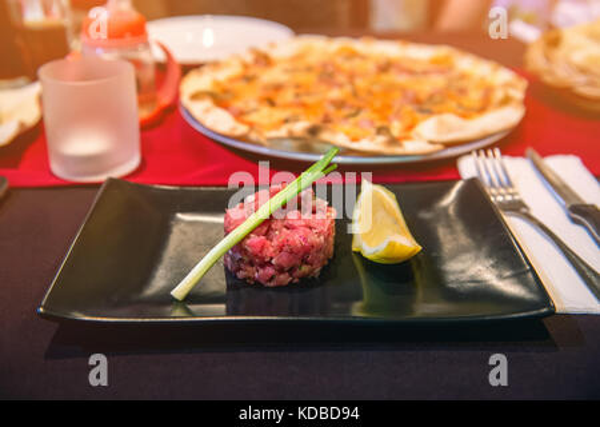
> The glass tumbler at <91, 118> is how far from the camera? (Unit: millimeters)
Around 617 mm
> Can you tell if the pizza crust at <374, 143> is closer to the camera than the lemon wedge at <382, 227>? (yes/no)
No
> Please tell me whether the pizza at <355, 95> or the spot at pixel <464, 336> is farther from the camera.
The pizza at <355, 95>
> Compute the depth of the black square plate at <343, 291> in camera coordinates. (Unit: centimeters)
Around 49.4 cm
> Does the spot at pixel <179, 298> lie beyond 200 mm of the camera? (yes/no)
Yes
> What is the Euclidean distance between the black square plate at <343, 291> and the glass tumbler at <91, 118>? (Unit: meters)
Around 0.245 m
